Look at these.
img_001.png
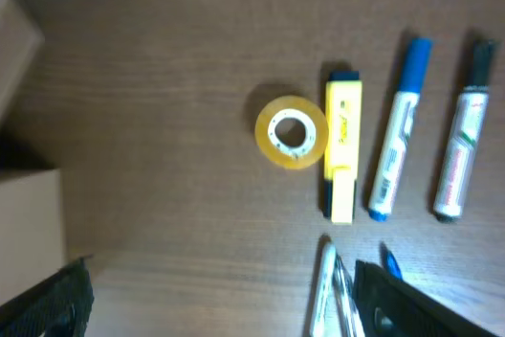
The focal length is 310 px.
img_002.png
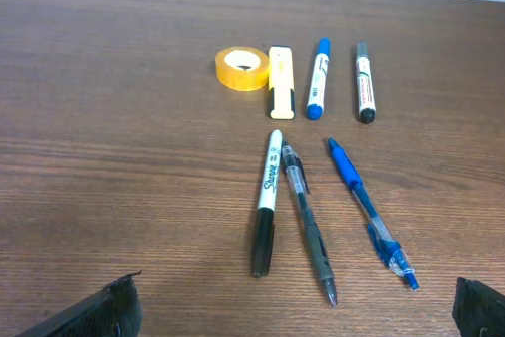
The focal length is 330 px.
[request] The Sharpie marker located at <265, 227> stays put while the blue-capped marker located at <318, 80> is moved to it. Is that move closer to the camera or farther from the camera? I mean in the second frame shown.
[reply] closer
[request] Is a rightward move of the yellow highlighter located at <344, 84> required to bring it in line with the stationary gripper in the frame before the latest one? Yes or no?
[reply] no
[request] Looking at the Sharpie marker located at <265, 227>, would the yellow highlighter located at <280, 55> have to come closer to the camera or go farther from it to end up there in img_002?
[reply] closer
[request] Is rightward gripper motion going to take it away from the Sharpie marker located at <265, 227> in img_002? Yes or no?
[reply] yes
